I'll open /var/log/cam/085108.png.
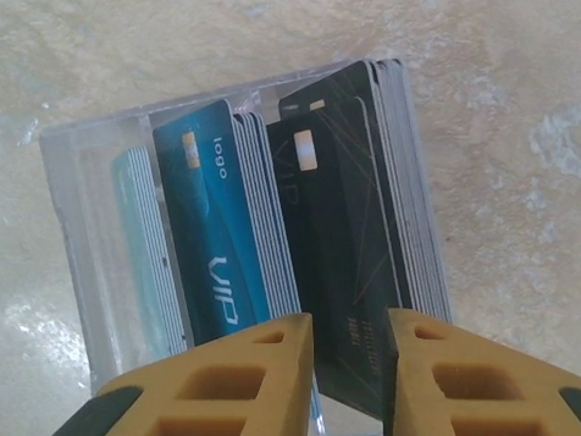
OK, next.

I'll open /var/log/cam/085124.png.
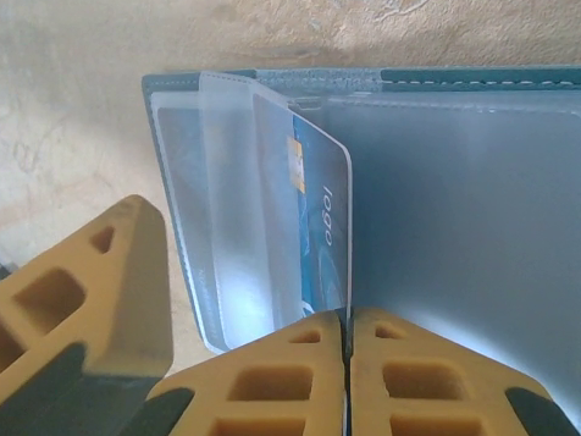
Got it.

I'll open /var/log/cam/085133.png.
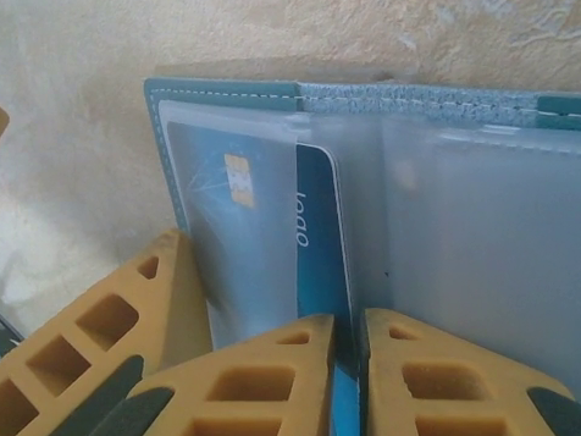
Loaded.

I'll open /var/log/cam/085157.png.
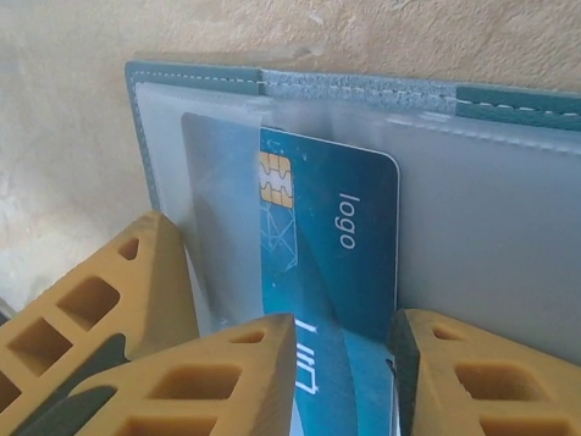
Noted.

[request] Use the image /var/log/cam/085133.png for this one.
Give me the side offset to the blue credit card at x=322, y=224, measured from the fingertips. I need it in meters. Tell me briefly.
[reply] Around 0.006m left.
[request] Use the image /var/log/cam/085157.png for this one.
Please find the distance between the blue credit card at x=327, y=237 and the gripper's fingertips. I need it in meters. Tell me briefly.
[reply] 0.019m, roughly.
